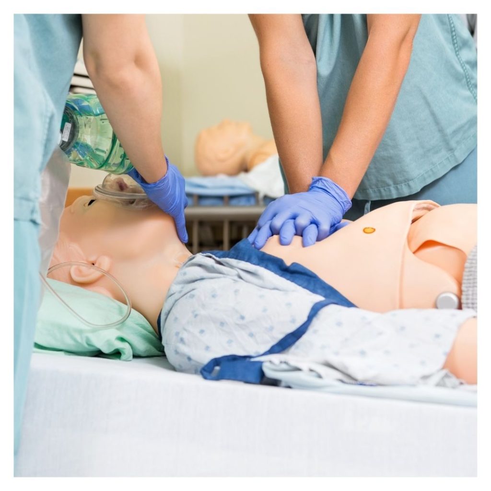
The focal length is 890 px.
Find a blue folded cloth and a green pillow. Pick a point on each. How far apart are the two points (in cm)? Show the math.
Blue folded cloth: pixel (219, 191), depth ≈ 349.0 cm
Green pillow: pixel (87, 336), depth ≈ 149.2 cm
Gap in the image plane ≈ 39.9 cm
Depth gap = 349.0 − 149.2 = 199.8 cm
Straight-line distance = √(gap in the image plane² + depth gap²) = √(39.9² + 199.8²) = 203.7 cm
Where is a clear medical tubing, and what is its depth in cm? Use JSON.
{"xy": [72, 309], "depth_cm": 154.1}
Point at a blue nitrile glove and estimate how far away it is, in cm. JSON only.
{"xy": [304, 215], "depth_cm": 156.3}
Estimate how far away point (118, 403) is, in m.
1.261
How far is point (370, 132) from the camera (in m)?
1.723
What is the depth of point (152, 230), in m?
1.736
